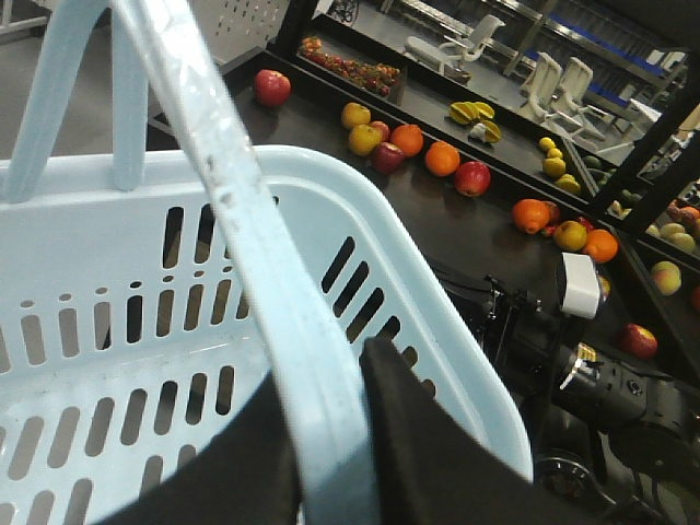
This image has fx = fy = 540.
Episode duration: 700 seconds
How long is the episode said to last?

700 seconds

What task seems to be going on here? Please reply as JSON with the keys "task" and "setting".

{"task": "picking fruit from a display into a basket", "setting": "mock grocery display"}

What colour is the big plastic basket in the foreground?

Light blue

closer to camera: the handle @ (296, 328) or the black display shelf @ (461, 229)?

the handle

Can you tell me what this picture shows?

An empty plastic basket with slotted sides sits in front of dark display shelves holding assorted fruit, with black robotic equipment at the right and white chairs in the background.

